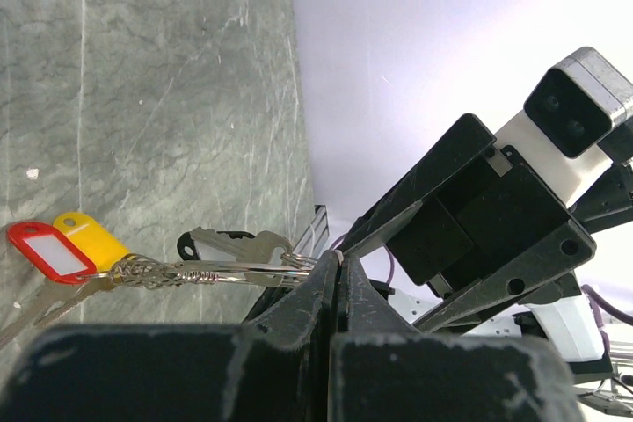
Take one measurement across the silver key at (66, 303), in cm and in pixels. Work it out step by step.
True span ≈ 4.5 cm
Opposite edges: (37, 320), (111, 278)
Span in the image = √((111 − 37)² + (320 − 278)²) = 85 px
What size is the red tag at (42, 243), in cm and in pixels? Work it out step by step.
True span ≈ 4.4 cm
Opposite edges: (19, 222), (83, 282)
Span in the image = √((83 − 19)² + (282 − 222)²) = 88 px
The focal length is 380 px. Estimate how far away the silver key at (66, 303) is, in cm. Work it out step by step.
Distance from the camera = focal length × true span ÷ span in the image = 380 × 4.5 ÷ 85 = 20.1 cm
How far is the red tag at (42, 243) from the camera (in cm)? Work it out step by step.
Distance from the camera = focal length × true span ÷ span in the image = 380 × 4.4 ÷ 88 = 19.0 cm
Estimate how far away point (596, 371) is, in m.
0.444
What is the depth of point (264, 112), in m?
0.487
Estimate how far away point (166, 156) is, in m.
0.303
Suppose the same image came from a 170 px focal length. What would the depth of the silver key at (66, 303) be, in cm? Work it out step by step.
Distance from the camera = focal length × true span ÷ span in the image = 170 × 4.5 ÷ 85 = 9.0 cm
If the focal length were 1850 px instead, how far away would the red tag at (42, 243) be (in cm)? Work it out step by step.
Distance from the camera = focal length × true span ÷ span in the image = 1850 × 4.4 ÷ 88 = 92.5 cm
